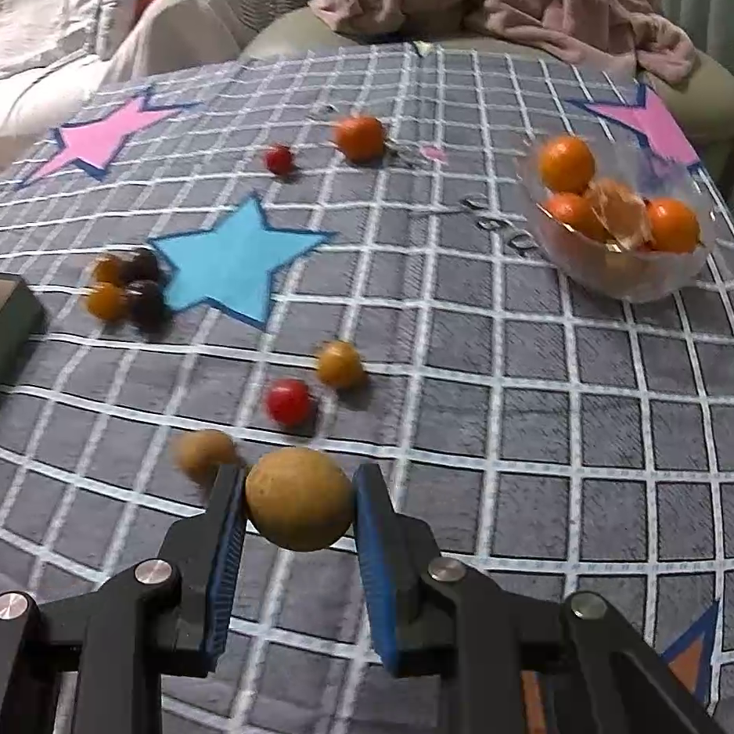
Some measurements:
In a re-render with exponential distance fog, which would show stronger contrast, the round tan-yellow fruit at 301,509 or the tangerine at 566,163? Return JSON.
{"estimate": "the round tan-yellow fruit"}

Which one, the tangerine at 566,163 or the round tan-yellow fruit at 301,509, is not the rightmost of the two? Return JSON.
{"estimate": "the round tan-yellow fruit"}

Sliding the round tan-yellow fruit at 301,509 away from the tangerine at 566,163? Push it left or right, as the camera sees it? Return JSON.
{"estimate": "left"}

If a photographer sorted just the tangerine at 566,163 and the round tan-yellow fruit at 301,509 into near and far layers, would the tangerine at 566,163 go in the background or the foreground? Return JSON.
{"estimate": "the background"}

